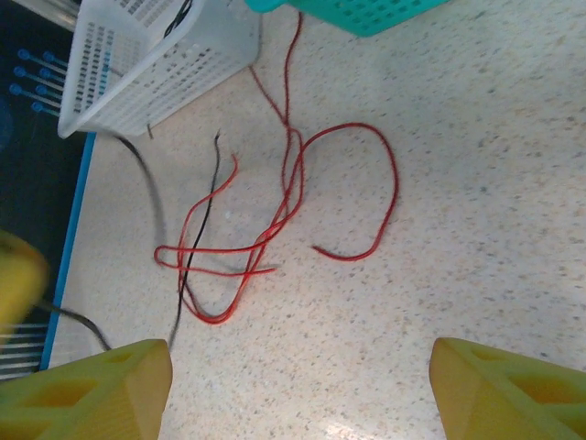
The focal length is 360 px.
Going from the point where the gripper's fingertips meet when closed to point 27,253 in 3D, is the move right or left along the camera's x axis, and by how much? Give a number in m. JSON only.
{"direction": "left", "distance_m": 0.102}

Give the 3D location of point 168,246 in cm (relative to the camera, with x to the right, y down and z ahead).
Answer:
(-15.8, 2.8, 44.7)

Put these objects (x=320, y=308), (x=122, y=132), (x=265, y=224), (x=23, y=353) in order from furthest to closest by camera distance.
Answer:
(x=23, y=353) → (x=122, y=132) → (x=265, y=224) → (x=320, y=308)

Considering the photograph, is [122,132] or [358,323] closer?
[358,323]

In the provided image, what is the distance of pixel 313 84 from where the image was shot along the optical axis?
344 mm

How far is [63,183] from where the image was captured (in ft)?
2.435

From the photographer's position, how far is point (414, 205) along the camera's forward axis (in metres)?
0.255

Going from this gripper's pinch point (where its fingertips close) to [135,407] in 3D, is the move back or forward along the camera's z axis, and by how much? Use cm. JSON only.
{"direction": "back", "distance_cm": 1.8}

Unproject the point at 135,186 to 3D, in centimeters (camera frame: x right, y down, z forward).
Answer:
(-24.4, -5.7, 55.0)

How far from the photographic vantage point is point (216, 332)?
366 mm

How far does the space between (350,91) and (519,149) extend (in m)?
0.149

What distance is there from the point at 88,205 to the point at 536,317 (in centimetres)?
70.6

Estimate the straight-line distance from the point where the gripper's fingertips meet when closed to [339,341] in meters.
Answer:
0.191

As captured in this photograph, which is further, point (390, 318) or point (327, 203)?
point (327, 203)

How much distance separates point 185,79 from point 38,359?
645 millimetres

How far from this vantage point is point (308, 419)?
0.276 metres

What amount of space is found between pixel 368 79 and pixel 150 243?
1.153 ft

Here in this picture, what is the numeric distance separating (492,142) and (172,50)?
29.6 cm

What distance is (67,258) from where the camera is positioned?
726 mm

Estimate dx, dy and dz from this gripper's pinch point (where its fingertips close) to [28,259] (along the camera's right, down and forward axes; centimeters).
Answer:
(-10.1, -2.1, 4.1)

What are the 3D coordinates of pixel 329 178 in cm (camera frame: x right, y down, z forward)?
(3.0, -3.9, 31.0)

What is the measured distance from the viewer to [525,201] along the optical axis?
0.692 ft

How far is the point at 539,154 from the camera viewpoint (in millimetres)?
211

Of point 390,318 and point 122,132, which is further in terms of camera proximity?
point 122,132

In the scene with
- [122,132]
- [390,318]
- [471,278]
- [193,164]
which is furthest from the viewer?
[122,132]

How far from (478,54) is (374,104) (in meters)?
0.081

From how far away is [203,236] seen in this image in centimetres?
41.2
